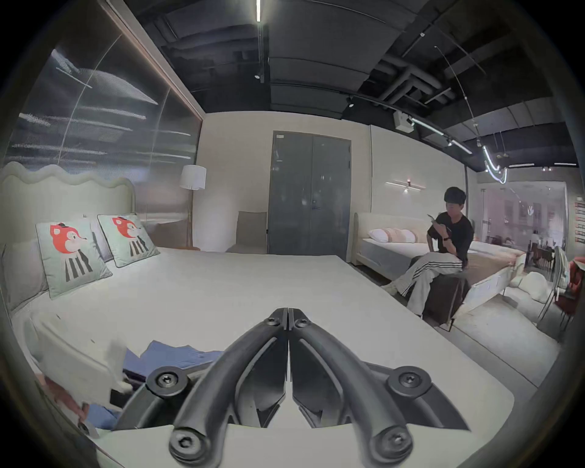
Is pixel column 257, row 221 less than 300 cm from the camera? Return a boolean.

True

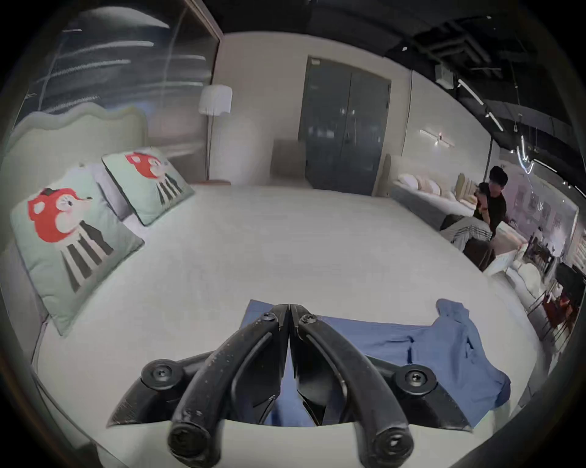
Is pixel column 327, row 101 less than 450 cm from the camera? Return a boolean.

True

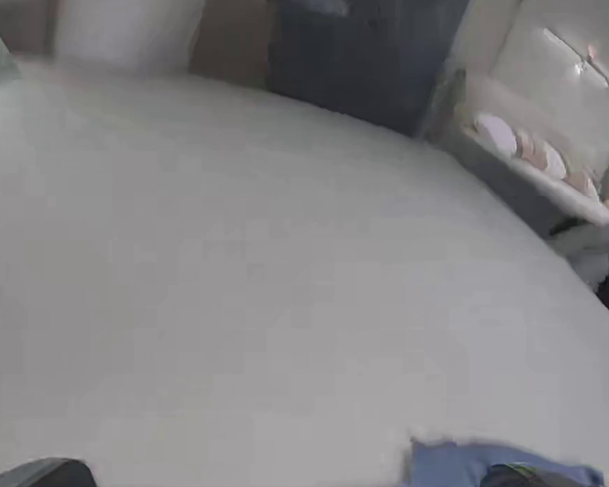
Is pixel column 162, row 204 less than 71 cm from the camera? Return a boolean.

True

